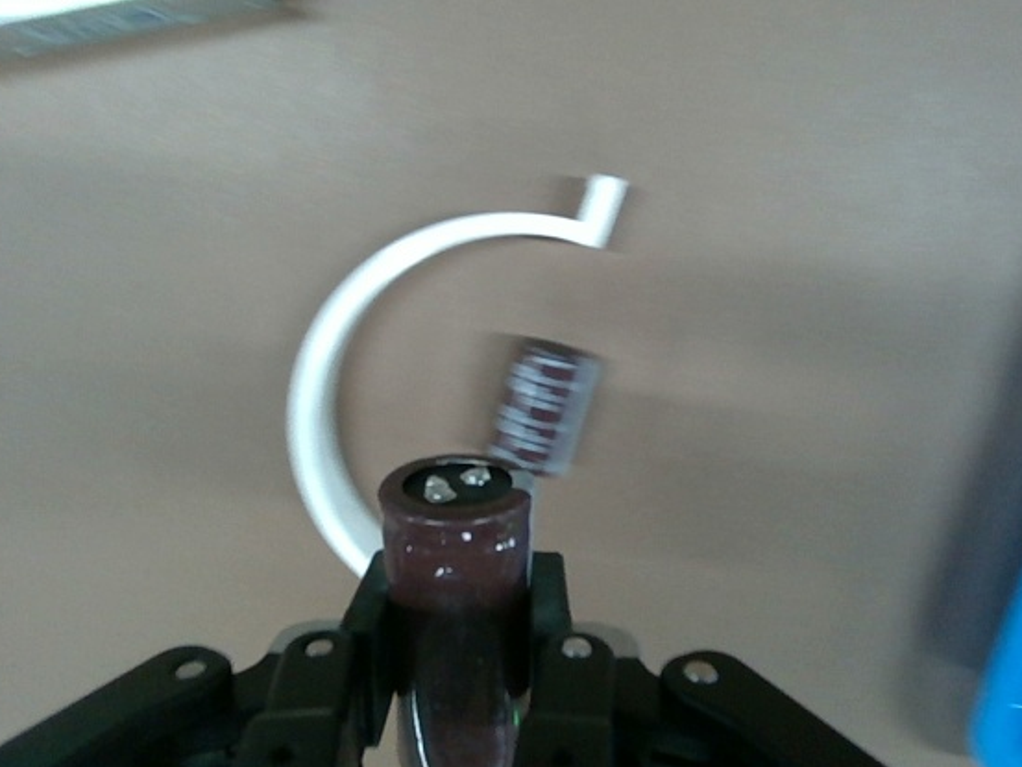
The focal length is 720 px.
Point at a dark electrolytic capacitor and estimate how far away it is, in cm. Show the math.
Position in the image: (457, 514)
Edge pixels: (403, 620), (525, 620)
Apparent size = 525 - 403 = 122 px
Real size ≈ 2.3 cm
Distance from the camera = focal length · real size / apparent size = 720 · 2.3 / 122 = 13.6 cm
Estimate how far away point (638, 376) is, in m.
0.285
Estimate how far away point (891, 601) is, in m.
0.304
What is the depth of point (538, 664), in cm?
11.8
